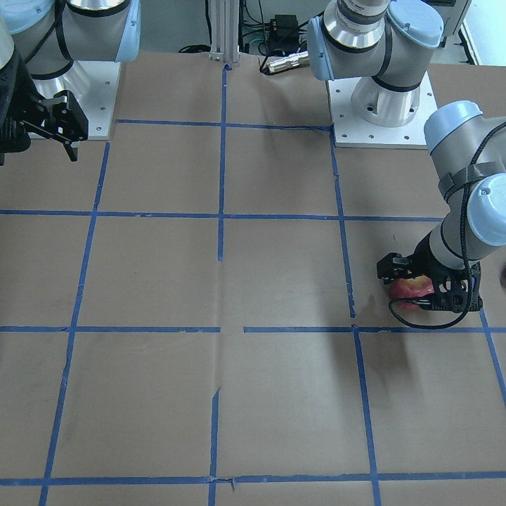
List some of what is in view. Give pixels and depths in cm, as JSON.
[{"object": "aluminium frame post", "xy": [224, 14], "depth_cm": 109.0}]
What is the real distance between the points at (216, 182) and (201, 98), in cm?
24.2
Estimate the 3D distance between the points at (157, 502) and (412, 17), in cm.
94.8
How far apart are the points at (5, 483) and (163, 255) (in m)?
0.436
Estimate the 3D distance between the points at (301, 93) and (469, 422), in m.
0.779
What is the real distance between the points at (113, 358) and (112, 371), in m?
0.024
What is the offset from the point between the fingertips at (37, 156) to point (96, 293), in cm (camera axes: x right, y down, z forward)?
-0.4, 19.5, 24.4
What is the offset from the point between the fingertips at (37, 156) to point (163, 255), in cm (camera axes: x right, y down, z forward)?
10.6, 12.7, 29.0
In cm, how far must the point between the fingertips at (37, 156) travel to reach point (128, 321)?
33.5
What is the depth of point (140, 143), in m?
1.052
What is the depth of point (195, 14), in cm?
234.4
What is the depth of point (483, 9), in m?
2.619
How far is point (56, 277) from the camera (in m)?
0.890
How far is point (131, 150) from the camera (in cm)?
104.0
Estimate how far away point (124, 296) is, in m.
0.877
